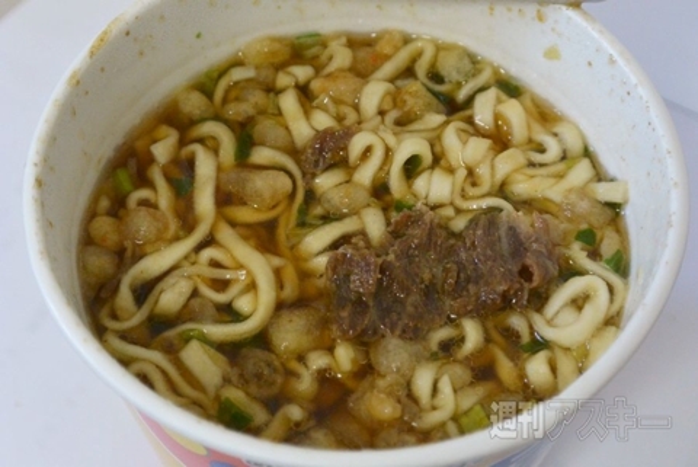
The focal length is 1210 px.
1. How wide is the shredded beef topping near column 436, row 272 where the fingers would close on it, in cm? Roughly is fine. Answer in JSON.
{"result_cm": 2}
2. Give me a length estimate for the shredded beef topping near column 436, row 272. Measure in cm. Roughly is fine. Answer in JSON.
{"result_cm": 5}
3. What's the range from the camera to the shredded beef topping near column 436, row 272, in cm? Roughly is fine. Answer in JSON.
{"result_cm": 25}
